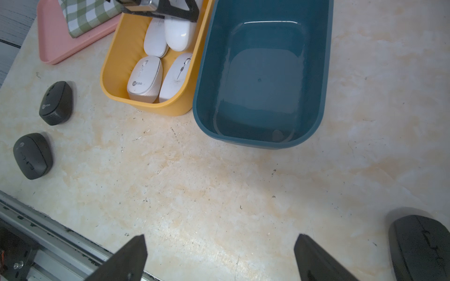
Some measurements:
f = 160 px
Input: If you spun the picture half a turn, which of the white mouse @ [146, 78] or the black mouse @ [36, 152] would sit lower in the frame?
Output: the white mouse
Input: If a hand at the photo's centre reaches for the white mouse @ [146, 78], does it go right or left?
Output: left
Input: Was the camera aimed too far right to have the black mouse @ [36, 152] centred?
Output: yes
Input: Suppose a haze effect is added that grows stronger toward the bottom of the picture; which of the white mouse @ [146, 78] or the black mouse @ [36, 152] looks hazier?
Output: the black mouse
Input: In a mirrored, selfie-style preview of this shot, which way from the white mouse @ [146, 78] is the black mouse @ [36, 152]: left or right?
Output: right
